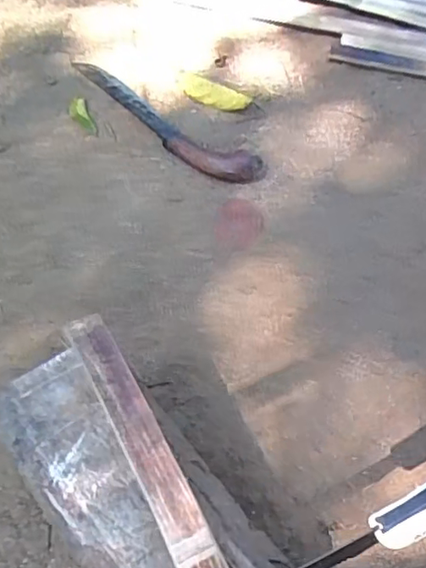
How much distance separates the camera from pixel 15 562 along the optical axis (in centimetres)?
50.3

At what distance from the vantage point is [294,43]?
1102 millimetres

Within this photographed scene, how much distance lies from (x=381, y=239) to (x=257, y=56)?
0.46m

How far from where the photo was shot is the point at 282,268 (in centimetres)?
75.5

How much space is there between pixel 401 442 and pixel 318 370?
125mm

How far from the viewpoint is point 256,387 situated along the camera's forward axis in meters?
0.64

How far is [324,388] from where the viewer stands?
63.4 cm

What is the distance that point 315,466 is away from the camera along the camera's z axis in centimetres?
57.4

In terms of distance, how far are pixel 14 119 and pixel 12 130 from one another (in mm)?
27

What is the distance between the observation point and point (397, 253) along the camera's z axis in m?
0.77

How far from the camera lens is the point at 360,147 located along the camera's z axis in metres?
0.92

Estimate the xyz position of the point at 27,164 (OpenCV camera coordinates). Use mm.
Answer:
(-260, -158, 881)

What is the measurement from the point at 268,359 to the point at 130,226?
0.889 feet

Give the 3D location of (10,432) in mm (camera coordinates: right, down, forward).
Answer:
(-166, 127, 477)

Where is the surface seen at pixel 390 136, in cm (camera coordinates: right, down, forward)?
(28.4, -22.2, 93.3)

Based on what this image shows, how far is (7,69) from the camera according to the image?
3.459 feet
